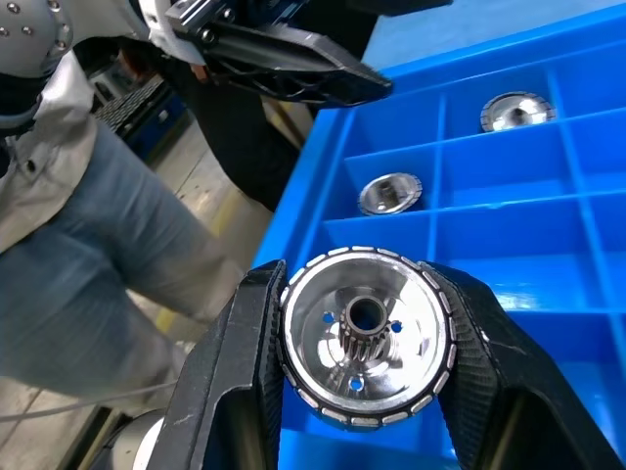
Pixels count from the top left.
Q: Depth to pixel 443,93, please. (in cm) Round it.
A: approximately 22 cm
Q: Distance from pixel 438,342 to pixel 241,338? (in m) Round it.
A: approximately 0.04 m
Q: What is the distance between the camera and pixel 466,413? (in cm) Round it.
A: approximately 7 cm
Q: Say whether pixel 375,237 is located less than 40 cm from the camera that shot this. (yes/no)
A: yes
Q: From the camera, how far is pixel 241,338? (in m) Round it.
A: approximately 0.07 m
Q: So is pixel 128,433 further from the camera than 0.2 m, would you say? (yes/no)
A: yes
